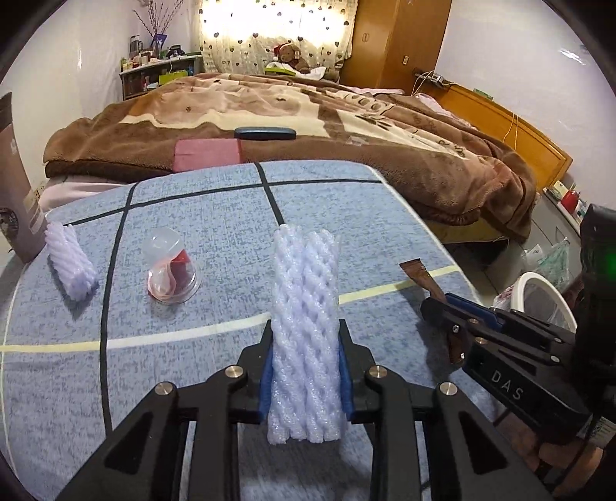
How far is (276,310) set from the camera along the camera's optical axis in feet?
0.353

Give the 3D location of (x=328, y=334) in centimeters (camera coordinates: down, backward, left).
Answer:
(3.0, -10.2, -1.1)

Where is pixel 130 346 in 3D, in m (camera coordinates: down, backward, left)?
(0.053, -0.118, 0.115)

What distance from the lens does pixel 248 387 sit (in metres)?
0.072

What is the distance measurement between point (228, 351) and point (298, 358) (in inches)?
2.29

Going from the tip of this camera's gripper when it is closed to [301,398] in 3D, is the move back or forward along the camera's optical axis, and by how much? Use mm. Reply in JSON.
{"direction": "back", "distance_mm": 42}

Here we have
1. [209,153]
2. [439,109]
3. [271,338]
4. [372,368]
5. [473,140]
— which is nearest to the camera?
[372,368]

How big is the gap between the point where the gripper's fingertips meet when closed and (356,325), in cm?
4.4

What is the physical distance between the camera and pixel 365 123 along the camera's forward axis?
63.9 cm

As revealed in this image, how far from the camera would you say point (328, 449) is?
0.103 meters

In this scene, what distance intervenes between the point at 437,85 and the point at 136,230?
2039 mm

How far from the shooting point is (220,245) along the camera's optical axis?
18.4cm

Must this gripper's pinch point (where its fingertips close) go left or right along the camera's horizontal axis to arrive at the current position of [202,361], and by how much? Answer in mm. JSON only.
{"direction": "left", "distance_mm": 61}

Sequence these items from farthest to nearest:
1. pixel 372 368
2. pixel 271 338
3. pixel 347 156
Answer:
pixel 347 156 → pixel 271 338 → pixel 372 368

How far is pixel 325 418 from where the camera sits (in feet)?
0.273

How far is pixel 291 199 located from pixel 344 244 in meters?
0.075

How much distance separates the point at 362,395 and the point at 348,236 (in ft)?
0.525

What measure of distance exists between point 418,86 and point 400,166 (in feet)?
5.383

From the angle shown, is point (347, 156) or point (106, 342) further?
point (347, 156)

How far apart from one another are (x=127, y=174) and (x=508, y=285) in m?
1.401

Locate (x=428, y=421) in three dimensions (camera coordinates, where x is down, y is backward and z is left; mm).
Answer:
(53, -60, -43)

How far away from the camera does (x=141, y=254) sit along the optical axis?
0.541ft

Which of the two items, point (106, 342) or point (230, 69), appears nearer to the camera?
point (106, 342)

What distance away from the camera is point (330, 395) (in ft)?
0.291

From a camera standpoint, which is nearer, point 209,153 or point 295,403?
point 295,403

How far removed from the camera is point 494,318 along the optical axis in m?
0.123

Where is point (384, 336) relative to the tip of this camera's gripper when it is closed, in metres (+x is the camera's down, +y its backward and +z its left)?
(0.014, -0.023, -0.056)
